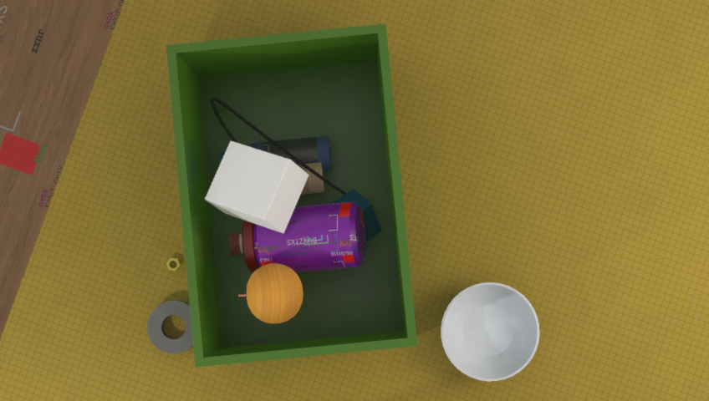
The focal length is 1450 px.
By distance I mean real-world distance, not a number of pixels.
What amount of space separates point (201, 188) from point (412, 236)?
11.38 inches

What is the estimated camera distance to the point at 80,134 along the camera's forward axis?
192.6 centimetres

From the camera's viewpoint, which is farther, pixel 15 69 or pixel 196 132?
pixel 15 69

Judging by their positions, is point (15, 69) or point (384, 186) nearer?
point (384, 186)

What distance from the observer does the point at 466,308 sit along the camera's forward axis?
1897 millimetres

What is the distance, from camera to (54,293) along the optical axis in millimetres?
1916

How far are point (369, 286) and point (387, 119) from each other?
29.4 cm

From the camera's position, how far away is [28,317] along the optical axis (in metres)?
1.915

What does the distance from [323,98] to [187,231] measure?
321 millimetres

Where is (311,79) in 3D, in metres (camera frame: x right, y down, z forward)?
(-0.057, -0.160, 1.922)

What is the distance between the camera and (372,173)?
1.914m

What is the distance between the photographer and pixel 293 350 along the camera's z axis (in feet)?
5.538

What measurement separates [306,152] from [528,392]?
1.405 ft

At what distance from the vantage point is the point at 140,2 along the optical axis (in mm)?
1934

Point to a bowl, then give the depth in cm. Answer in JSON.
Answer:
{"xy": [490, 332], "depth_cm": 190.1}

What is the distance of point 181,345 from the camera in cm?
189.1

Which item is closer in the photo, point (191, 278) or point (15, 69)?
point (191, 278)

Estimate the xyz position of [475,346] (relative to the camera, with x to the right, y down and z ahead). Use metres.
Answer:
(0.158, 0.191, 1.900)
